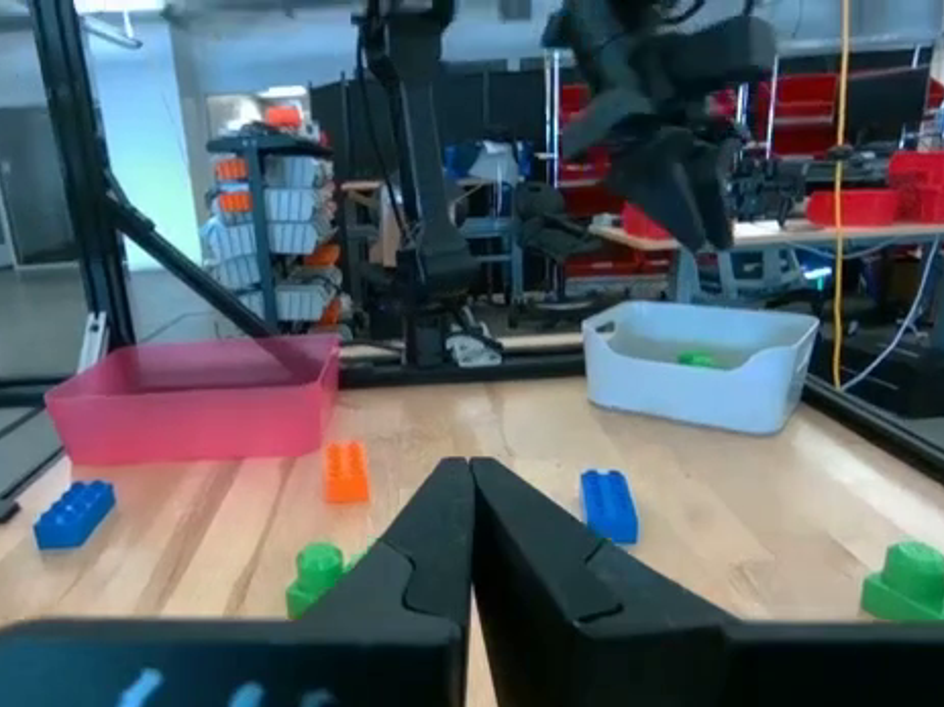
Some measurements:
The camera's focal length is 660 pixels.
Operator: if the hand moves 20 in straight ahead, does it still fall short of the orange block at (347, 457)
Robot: nope
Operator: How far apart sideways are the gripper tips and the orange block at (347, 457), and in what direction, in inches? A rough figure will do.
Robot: left by 2 in
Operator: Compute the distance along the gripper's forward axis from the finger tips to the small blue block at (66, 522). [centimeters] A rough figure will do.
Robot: 30 cm
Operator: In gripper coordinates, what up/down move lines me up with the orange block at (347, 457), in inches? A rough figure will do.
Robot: down by 8 in
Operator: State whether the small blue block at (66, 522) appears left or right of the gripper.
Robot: left
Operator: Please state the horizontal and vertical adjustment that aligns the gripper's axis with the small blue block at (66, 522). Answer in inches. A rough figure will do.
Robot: left by 10 in / down by 8 in
